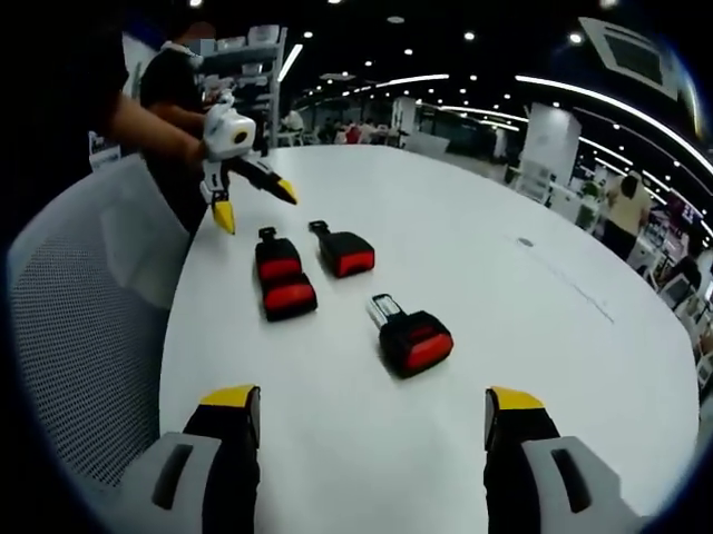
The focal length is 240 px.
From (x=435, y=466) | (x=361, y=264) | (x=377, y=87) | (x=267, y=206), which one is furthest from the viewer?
(x=377, y=87)

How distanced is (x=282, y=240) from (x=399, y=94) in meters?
6.786

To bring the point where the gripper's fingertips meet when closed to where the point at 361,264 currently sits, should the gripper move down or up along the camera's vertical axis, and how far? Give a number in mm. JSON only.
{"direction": "up", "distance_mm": 75}

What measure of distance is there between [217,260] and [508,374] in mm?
379

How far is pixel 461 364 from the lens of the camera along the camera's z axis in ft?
0.624

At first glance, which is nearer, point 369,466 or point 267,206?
point 369,466

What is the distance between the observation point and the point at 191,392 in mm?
140

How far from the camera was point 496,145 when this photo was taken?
4.485 m

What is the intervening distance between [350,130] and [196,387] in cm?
542.9

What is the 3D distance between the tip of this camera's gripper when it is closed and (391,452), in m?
0.061

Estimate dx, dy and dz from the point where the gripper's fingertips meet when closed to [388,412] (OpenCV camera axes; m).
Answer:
(0.013, 0.039, 0.028)

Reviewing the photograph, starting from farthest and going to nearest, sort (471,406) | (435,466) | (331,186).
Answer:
(331,186) > (471,406) > (435,466)

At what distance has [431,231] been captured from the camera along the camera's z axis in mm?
401

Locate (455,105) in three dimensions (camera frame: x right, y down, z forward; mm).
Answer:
(2338, -4433, 4632)

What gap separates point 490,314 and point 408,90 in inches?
268.87

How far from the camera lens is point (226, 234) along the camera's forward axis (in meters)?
0.352

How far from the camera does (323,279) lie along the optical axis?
0.895ft

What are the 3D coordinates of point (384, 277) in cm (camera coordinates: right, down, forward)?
(2.4, 0.2, 28.5)

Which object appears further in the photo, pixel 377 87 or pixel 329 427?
pixel 377 87

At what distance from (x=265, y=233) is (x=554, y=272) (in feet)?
1.671

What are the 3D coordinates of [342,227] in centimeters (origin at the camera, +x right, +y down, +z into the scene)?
(-3.7, -8.0, 38.5)

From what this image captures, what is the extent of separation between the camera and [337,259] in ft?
0.874

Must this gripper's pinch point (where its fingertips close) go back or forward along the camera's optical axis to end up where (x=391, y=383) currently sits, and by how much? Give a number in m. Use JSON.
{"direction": "forward", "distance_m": 0.049}

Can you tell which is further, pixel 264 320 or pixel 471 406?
pixel 264 320

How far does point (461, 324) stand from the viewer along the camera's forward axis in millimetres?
229

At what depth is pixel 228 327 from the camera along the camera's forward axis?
203 mm

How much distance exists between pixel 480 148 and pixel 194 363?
6.293 m
